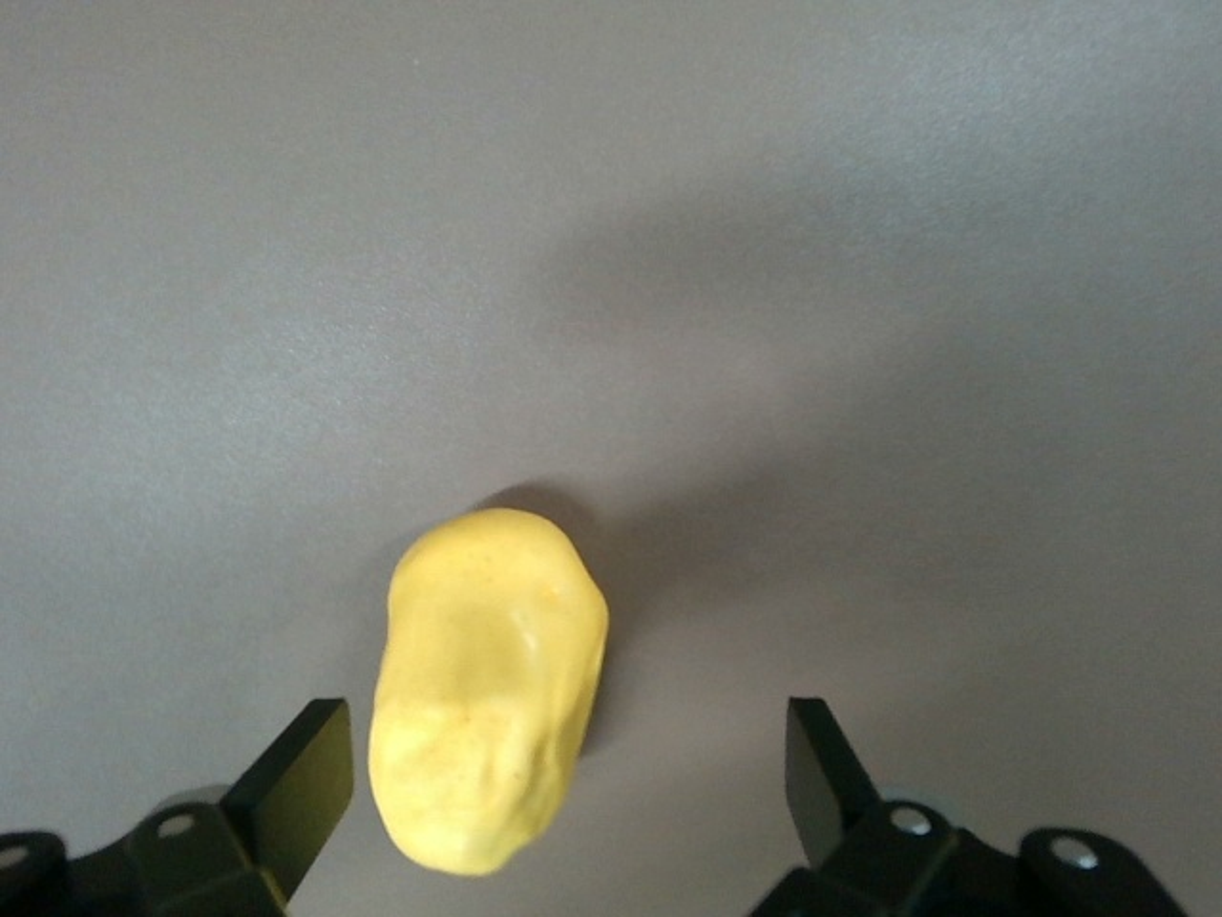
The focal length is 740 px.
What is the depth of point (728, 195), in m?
0.20
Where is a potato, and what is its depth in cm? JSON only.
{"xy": [491, 686], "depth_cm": 17.5}
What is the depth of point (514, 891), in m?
0.24
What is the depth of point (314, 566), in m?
0.22
